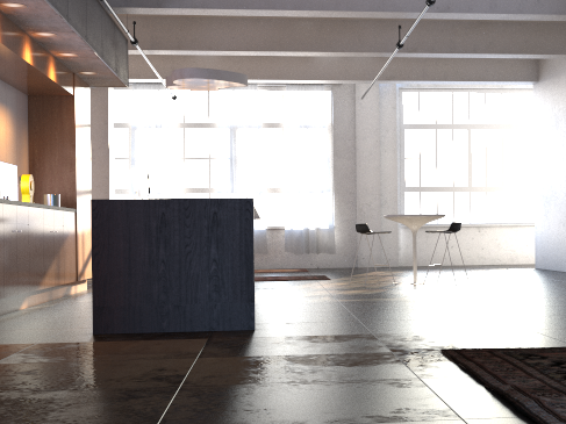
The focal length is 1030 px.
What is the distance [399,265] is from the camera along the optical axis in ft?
70.5

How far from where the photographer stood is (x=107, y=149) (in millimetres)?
18459

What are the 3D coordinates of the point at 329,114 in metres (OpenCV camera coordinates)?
(0.97, -2.03, 21.49)

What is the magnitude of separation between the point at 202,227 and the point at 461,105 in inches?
590

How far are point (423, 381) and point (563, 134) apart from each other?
13.2 meters

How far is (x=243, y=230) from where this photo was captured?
24.8 ft

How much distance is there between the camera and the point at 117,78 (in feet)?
44.4

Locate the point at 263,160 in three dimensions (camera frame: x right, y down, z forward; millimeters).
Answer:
(-386, -1043, 21315)

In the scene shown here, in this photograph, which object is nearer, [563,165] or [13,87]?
[13,87]

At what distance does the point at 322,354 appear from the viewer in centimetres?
587

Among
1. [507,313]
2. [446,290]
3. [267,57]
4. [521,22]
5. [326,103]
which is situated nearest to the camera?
[507,313]

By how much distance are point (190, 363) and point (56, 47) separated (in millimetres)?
6505

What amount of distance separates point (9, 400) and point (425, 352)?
7.72 ft

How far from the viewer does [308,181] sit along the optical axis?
69.8 ft

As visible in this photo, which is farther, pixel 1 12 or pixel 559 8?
pixel 559 8

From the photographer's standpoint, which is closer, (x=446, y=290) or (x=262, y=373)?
(x=262, y=373)

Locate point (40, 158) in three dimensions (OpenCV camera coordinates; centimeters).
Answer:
(-293, -65, 1307)

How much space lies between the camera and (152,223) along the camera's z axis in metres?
7.56

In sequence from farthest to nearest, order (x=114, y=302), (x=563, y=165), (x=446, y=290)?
1. (x=563, y=165)
2. (x=446, y=290)
3. (x=114, y=302)

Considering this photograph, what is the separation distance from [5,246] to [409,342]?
4.59m

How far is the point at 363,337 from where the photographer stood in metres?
6.80

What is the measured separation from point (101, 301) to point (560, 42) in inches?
415

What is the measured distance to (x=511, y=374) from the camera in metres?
4.66
